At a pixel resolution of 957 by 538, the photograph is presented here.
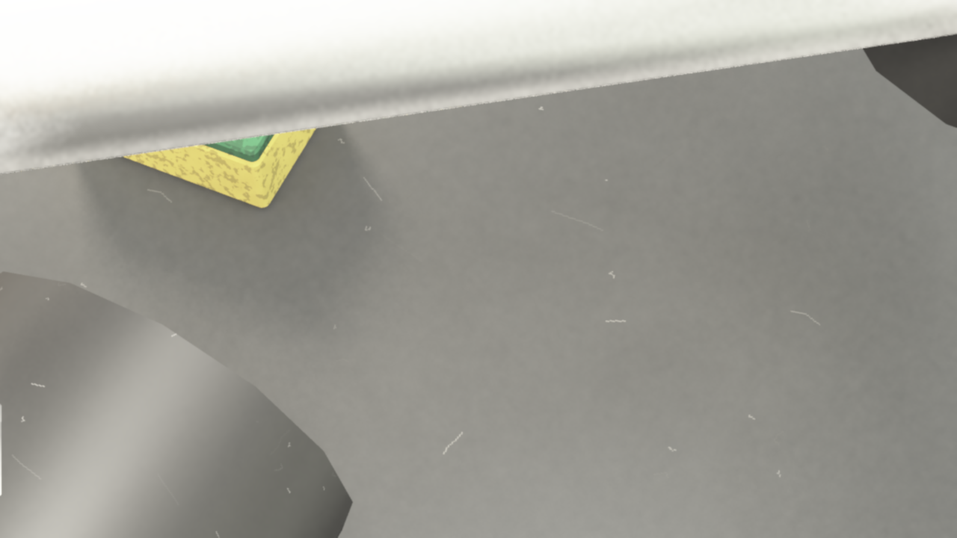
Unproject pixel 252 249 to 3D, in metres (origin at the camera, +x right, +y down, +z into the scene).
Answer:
(-0.083, -0.007, 0.541)

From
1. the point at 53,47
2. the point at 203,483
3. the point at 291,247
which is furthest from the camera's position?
the point at 291,247

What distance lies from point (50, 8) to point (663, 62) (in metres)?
0.11

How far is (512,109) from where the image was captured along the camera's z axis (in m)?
0.57

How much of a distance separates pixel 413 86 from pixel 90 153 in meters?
0.06

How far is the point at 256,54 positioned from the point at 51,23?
3.3 centimetres

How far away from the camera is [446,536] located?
482 millimetres

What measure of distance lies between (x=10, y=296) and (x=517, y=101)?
321mm

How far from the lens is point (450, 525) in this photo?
19.04 inches

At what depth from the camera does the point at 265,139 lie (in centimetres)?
52.4

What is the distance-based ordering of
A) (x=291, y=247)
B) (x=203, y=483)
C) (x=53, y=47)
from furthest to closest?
(x=291, y=247) > (x=203, y=483) > (x=53, y=47)

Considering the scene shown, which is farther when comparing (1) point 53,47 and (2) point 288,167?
(2) point 288,167

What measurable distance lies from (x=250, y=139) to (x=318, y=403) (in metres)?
0.10

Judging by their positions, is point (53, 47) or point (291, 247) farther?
point (291, 247)

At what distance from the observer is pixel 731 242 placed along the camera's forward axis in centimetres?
54.2

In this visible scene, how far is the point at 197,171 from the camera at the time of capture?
0.55 meters

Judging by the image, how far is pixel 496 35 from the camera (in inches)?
9.91

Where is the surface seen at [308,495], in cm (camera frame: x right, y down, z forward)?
(-3.3, 4.4, 28.3)

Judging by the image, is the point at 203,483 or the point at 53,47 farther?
the point at 203,483

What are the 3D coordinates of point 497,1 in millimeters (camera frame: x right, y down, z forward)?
(3, -45, 247)

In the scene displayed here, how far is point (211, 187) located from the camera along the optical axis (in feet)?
1.81

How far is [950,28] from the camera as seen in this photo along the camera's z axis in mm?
294
